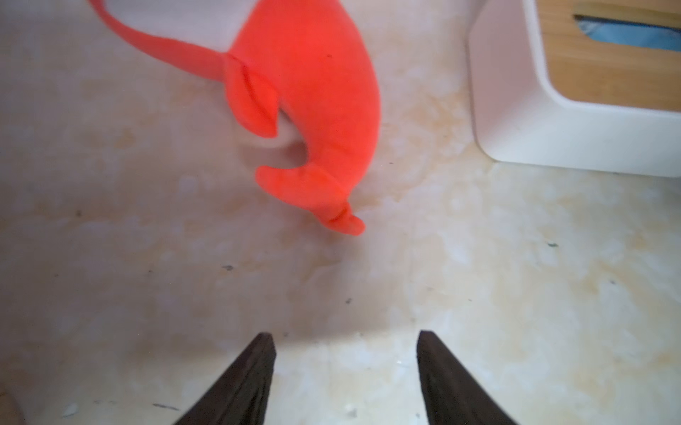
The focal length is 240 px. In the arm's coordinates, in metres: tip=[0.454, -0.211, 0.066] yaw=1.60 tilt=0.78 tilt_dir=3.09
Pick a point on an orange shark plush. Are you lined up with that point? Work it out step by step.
Orange shark plush: pixel (313, 92)
Going straight down, the gripper lands at: (337, 326)
Offset right in the picture ~ -0.016 m
Offset up in the picture ~ 0.115 m
Picture right, in the arm's axes = (cos(yaw), sin(yaw)) = (cos(1.60), sin(1.60)) = (-0.029, 1.000)
Picture up, in the arm's axes = (-sin(yaw), cos(yaw)) = (-1.000, -0.029)
Move = offset right * picture right + offset up * picture up = -0.016 * (-0.029, 1.000) + 0.115 * (-1.000, -0.029) = (-0.115, -0.019) m
New position = tip + move = (0.454, -0.211) + (-0.115, -0.019) = (0.339, -0.230) m
Distance to move = sqrt((-0.115)**2 + (-0.019)**2) = 0.117 m
Lined up (within 0.02 m)? 0.117 >= 0.02, so no
